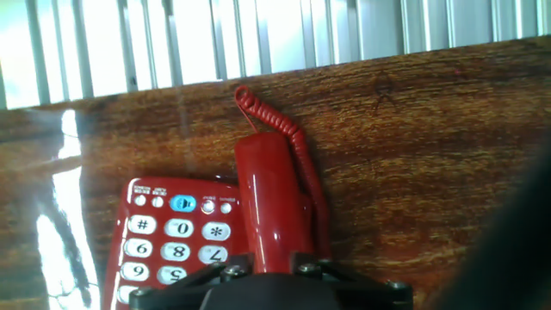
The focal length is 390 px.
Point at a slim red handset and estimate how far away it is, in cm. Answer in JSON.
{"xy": [280, 236], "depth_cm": 30.4}
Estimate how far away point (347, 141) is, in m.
0.345
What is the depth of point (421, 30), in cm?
33.9
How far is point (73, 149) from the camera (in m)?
0.349
